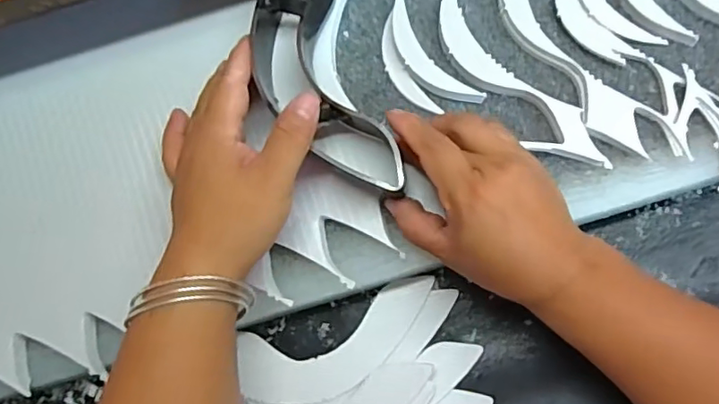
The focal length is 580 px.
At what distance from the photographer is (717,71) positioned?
0.370 m

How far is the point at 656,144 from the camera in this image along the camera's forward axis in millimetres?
370

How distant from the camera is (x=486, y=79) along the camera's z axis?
0.395m

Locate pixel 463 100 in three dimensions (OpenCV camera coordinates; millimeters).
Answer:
(73, -70, 399)

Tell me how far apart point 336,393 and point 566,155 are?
22.3cm

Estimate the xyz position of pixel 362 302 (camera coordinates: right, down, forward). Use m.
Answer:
(0.004, 0.072, 0.418)

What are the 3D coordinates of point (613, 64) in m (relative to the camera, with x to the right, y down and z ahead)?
(0.175, -0.094, 0.384)

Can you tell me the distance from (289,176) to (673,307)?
0.227 meters

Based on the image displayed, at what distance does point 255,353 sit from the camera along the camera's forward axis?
0.418 metres

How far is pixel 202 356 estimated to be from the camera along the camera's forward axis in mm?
318

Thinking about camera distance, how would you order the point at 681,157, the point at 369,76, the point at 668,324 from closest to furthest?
the point at 668,324
the point at 681,157
the point at 369,76

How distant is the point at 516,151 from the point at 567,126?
0.200ft

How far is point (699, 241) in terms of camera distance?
1.260 ft

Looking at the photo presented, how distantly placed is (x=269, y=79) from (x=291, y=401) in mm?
219

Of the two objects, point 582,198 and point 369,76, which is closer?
point 582,198

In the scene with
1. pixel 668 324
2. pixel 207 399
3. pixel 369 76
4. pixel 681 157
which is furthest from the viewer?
pixel 369 76

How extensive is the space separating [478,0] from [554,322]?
0.763 feet

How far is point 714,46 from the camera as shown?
37.3cm

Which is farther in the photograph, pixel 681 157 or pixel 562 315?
pixel 681 157

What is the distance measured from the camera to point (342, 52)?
0.423 meters

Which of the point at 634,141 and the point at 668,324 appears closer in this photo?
the point at 668,324

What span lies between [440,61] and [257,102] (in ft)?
0.425

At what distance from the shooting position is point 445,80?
15.72 inches
